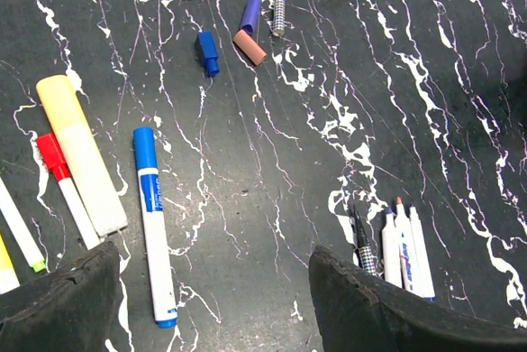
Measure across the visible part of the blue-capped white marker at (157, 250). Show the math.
Physical span: about 14.3 cm
Edge pixels: (142, 127), (167, 327)
Apparent span = sqrt((167 - 142)^2 + (327 - 127)^2) = 202 px
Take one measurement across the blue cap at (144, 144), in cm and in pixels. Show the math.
Physical span: about 3.0 cm
Edge pixels: (142, 127), (147, 167)
Apparent span = sqrt((147 - 142)^2 + (167 - 127)^2) = 40 px
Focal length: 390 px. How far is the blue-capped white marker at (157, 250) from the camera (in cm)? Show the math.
Depth = focal length * physical span / apparent span = 390 * 14.3 / 202 = 27.6 cm
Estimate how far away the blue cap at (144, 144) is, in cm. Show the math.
Depth = focal length * physical span / apparent span = 390 * 3.0 / 40 = 29.2 cm
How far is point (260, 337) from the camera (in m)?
0.295
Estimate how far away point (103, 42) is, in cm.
30.5
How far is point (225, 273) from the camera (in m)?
0.297
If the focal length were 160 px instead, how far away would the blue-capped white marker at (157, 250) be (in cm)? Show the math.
Depth = focal length * physical span / apparent span = 160 * 14.3 / 202 = 11.3 cm
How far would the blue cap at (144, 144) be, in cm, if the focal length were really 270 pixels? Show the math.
Depth = focal length * physical span / apparent span = 270 * 3.0 / 40 = 20.2 cm
